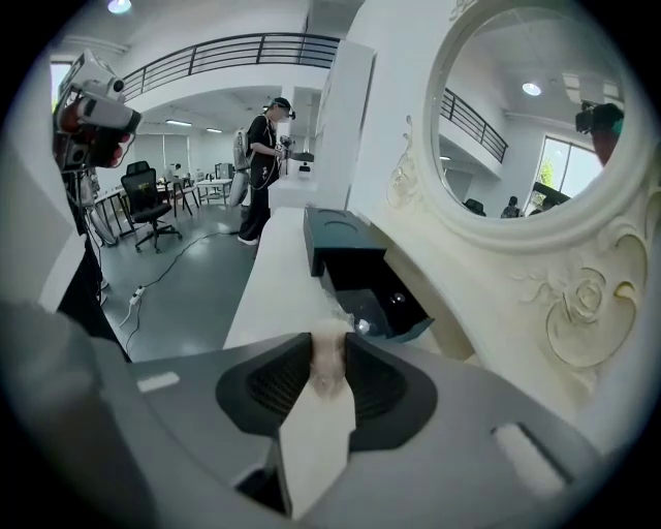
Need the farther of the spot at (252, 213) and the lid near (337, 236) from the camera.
The spot at (252, 213).

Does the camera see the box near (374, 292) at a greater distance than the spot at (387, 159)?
No.

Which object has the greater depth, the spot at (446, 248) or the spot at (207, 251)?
The spot at (207, 251).

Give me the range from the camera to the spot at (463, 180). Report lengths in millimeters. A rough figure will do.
Roughly 289 millimetres.

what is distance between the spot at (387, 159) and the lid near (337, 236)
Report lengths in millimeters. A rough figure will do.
Roughly 500 millimetres.

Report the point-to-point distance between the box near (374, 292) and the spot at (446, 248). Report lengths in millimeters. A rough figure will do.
Roughly 201 millimetres.

